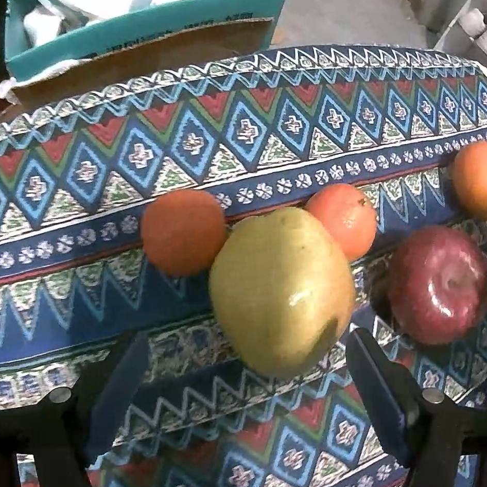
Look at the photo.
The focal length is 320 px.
Query: Does the yellow-green fruit at <283, 293> measure wider than 10 centimetres? Return a boolean.
Result: false
Query: The teal crate at <263, 0> is the goal; which way does the yellow-green fruit at <283, 293> move relative to the camera: farther or closer?
Result: farther
Query: which direction does the dark red apple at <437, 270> need to be dragged to reach the yellow-green fruit at <283, 293>, right or left?
Result: left
Query: If a person carried the dark red apple to the teal crate at <263, 0>, would they be moving it farther from the camera or closer to the camera?
Result: farther
Query: The teal crate at <263, 0>: which way does the dark red apple have to move to get there, right or left?
Result: left
